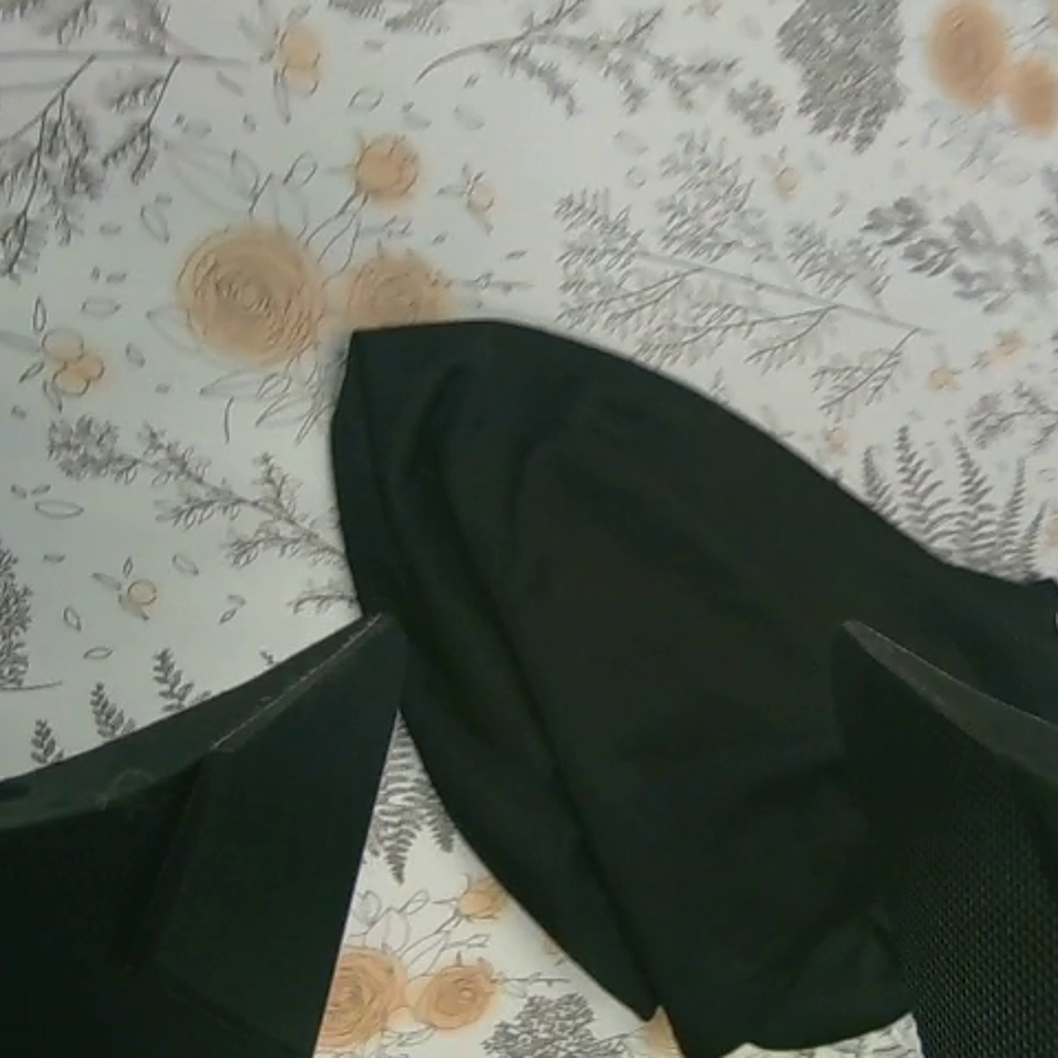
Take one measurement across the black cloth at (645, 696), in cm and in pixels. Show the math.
True size ≈ 18.9 cm
Opposite edges: (531, 911), (780, 447)
Size in the image = √((780 − 531)² + (911 − 447)²) = 527 px
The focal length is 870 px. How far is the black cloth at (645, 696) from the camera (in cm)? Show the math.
Depth = focal length × true size / size in the image = 870 × 18.9 / 527 = 31.2 cm
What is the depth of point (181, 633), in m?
0.258
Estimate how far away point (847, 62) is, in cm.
31.8
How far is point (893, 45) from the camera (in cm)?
32.4
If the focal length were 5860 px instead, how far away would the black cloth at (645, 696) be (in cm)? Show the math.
Depth = focal length × true size / size in the image = 5860 × 18.9 / 527 = 210.2 cm
